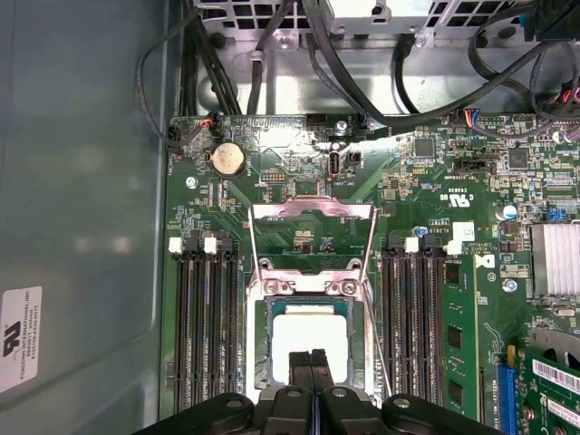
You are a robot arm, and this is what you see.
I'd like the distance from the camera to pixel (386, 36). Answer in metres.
Roughly 0.245 m

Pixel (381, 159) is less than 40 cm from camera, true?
Yes

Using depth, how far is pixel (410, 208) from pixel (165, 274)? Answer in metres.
Roughly 0.157 m

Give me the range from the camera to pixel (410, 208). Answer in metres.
Roughly 0.222 m

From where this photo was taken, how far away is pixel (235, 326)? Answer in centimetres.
Roughly 21.4 cm

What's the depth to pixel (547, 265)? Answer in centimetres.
Roughly 20.6 cm

